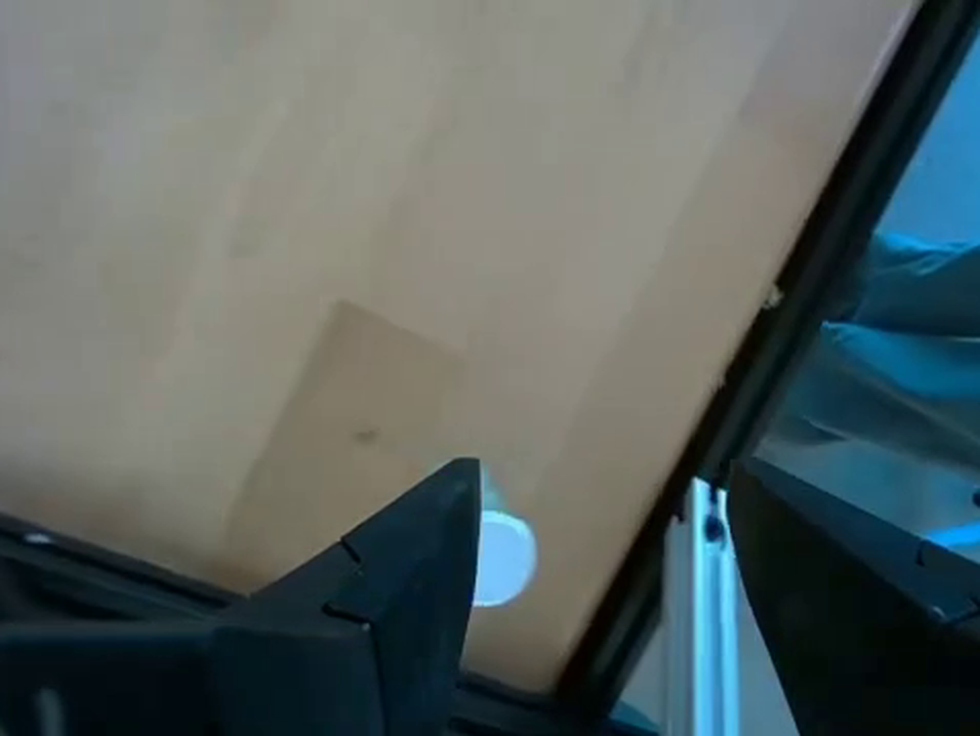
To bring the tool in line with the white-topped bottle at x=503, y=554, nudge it left.
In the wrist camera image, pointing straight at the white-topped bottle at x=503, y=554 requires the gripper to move down.
